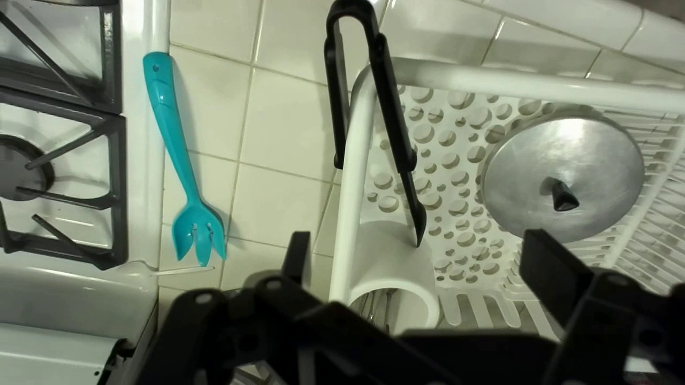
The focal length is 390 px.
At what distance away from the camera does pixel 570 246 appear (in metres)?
0.518

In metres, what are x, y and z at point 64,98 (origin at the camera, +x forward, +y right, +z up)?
(0.407, -0.290, 0.100)

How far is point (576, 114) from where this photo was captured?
386mm

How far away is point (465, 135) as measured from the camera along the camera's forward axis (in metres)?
0.432

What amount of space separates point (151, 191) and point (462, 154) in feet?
1.215

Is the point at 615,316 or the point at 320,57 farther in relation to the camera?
the point at 320,57

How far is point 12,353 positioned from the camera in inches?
16.77

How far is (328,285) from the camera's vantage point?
1.841 feet

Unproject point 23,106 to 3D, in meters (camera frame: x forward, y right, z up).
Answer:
(0.414, -0.338, 0.094)

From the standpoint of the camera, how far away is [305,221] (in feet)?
1.641

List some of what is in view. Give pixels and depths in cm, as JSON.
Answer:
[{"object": "metal lid", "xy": [594, 145], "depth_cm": 38.8}, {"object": "stove", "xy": [145, 160], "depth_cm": 45.4}, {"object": "turquoise serving fork", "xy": [173, 133], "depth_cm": 41.2}, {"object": "counter", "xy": [288, 117], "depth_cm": 42.6}, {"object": "dish rack", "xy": [350, 187], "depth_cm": 31.3}]

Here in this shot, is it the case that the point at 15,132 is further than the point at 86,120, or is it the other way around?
the point at 15,132

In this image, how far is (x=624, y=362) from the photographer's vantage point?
0.253 feet

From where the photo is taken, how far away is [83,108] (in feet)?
1.368

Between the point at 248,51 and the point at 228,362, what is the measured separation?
342 millimetres

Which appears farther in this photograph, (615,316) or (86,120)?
(86,120)

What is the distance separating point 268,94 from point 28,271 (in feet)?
1.405

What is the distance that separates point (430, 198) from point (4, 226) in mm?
537
